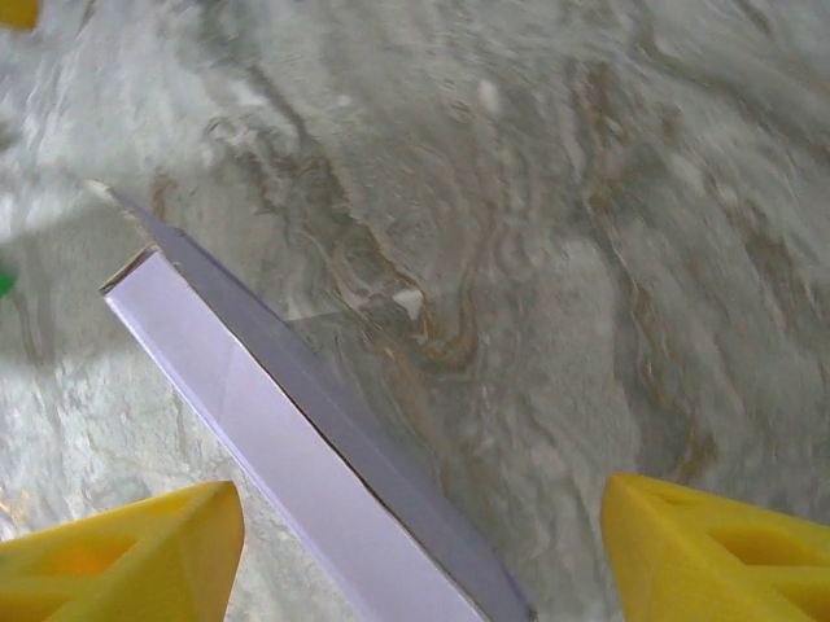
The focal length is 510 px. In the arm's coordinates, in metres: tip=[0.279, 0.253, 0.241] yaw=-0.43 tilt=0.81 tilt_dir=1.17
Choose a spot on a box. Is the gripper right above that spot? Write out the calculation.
Box: pixel (402, 551)
Where the gripper would land: (435, 504)
Gap right in the picture: about -0.010 m
Gap up in the picture: about -0.014 m
Picture right, in the arm's axes = (cos(yaw), sin(yaw)) = (cos(-0.43), sin(-0.43)) = (0.909, -0.417)
Picture up, in the arm's axes = (-sin(yaw), cos(yaw)) = (0.417, 0.909)
Move = gap right * picture right + gap up * picture up = -0.010 * (0.909, -0.417) + (-0.014) * (0.417, 0.909) = (-0.015, -0.009) m
New position = tip + move = (0.279, 0.253) + (-0.015, -0.009) = (0.264, 0.244) m
Length of the move = sqrt((-0.015)^2 + (-0.009)^2) = 0.017 m
Lined up (within 0.02 m)? 0.017 < 0.02, so yes
